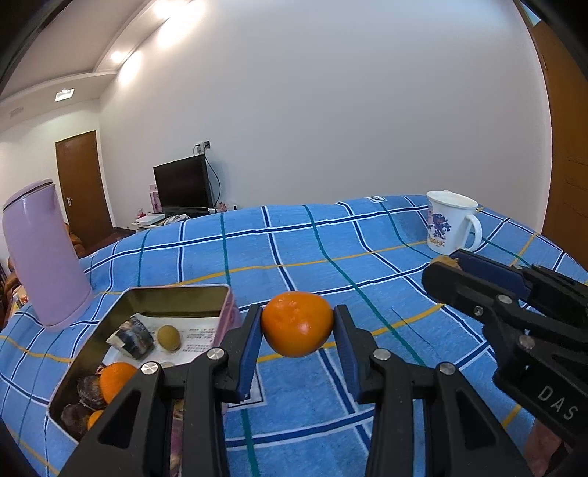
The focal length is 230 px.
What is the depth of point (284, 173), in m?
1.46
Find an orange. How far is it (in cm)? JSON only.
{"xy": [297, 320], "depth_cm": 10.0}
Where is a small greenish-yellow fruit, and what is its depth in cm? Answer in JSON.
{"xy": [168, 337], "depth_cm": 19.0}
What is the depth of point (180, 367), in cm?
7.0
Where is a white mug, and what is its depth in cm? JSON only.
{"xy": [452, 217], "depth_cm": 29.7}
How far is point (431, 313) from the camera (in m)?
0.22
